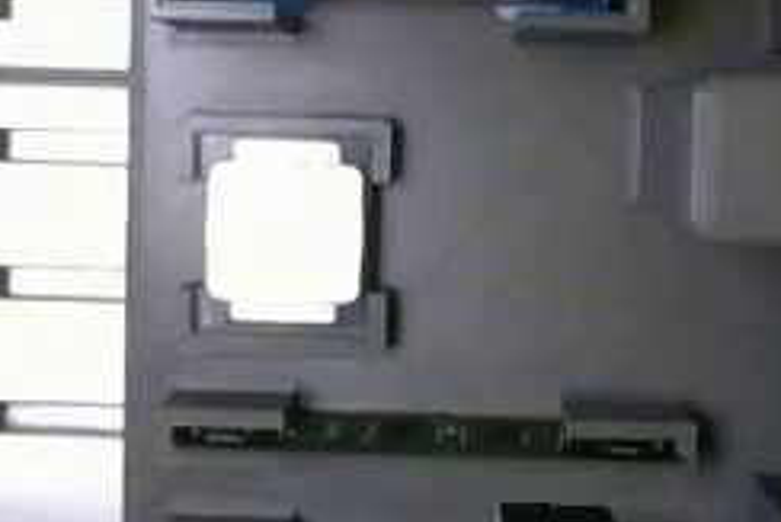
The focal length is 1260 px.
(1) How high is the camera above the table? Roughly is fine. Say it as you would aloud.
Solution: Three hundred sixty-three millimetres
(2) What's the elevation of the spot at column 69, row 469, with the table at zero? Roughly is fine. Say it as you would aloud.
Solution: Zero millimetres
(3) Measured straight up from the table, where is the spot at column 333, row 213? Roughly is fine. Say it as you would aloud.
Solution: Twenty-five millimetres
